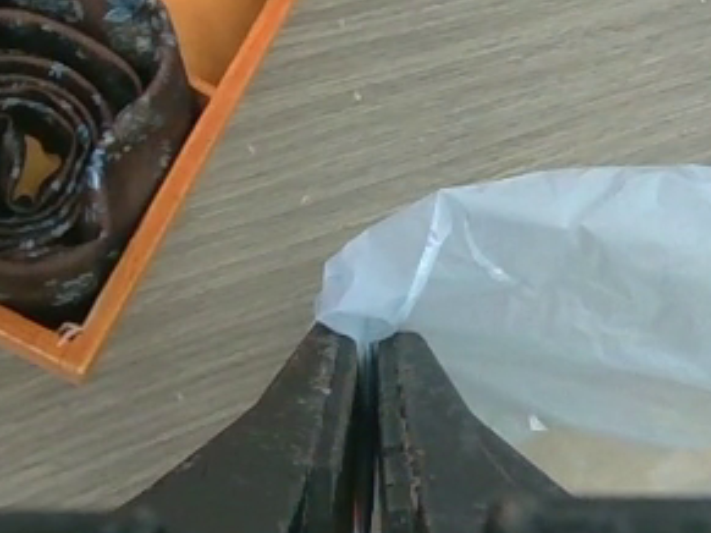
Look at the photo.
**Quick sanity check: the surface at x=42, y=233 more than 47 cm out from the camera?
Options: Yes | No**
No

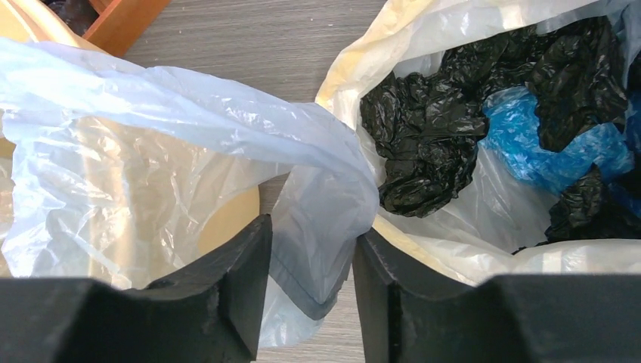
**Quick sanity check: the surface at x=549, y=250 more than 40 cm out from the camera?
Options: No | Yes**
No

